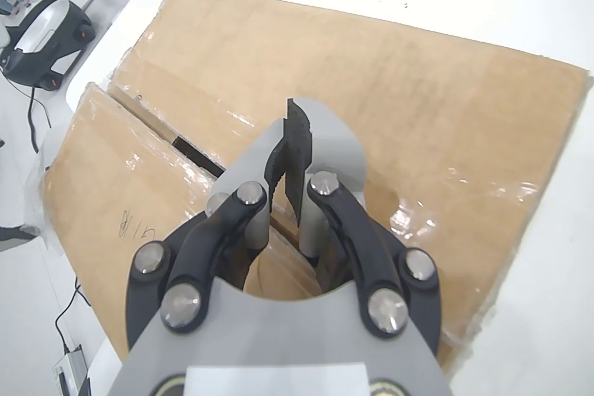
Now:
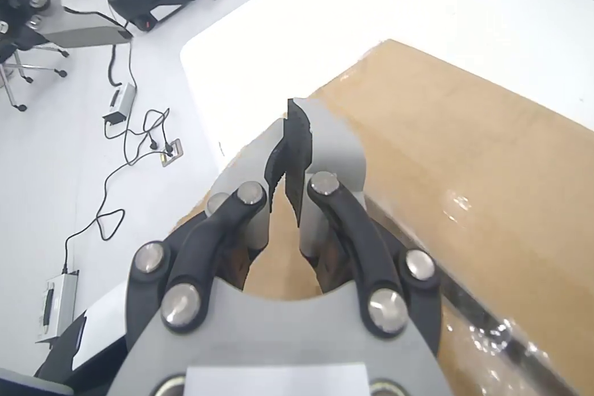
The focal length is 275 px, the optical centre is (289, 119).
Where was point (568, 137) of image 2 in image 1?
[267, 32]
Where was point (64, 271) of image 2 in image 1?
[66, 351]
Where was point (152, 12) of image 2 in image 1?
[53, 68]
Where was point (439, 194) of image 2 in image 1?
[186, 118]
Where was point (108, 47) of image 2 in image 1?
[23, 121]
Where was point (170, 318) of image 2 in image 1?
on the gripper
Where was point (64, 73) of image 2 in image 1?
out of view
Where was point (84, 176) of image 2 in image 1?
[48, 255]
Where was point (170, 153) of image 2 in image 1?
hidden
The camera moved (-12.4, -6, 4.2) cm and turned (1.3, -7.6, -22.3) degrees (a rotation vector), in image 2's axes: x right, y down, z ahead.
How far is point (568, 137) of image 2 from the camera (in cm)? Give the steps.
In image 1: (267, 32)
Lens distortion: too large to triangulate
Depth by eye ≈ 14.0 cm
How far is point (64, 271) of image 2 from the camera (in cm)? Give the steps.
In image 1: (66, 351)
Lens distortion: too large to triangulate
Depth by eye ≈ 115.4 cm
